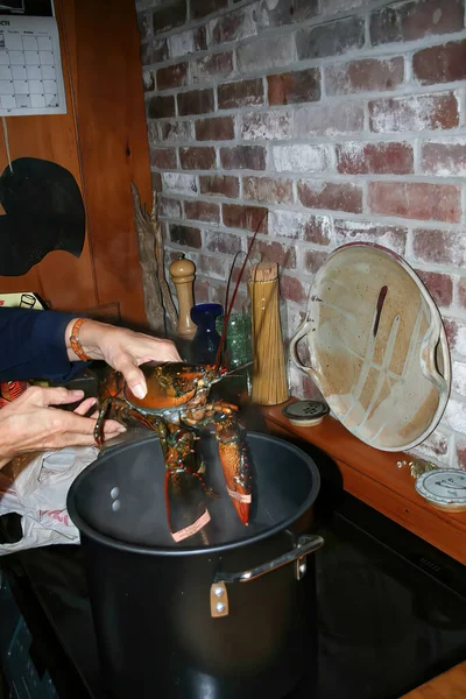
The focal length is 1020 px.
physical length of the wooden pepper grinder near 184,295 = 0.21 m
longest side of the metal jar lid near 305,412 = 0.10 m
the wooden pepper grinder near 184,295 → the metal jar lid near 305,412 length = 0.54 m
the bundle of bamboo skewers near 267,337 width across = 0.06 m
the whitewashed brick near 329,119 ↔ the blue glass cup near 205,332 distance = 0.60 m
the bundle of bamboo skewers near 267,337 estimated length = 0.31 m
